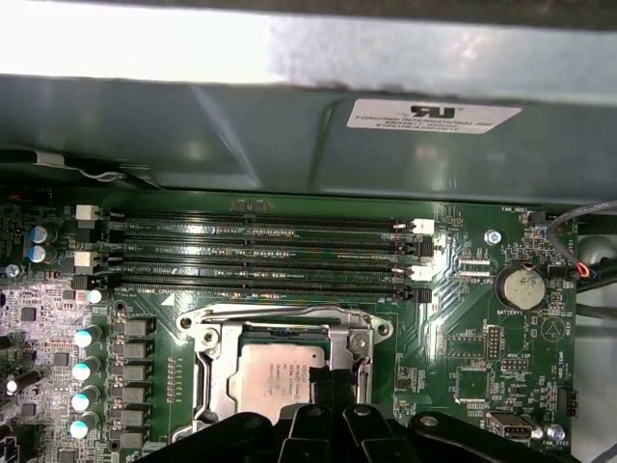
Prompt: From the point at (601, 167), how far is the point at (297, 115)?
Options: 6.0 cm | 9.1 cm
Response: 9.1 cm

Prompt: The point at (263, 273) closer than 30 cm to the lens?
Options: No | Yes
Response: Yes

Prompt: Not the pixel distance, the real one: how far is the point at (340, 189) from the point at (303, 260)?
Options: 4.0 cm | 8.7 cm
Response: 4.0 cm

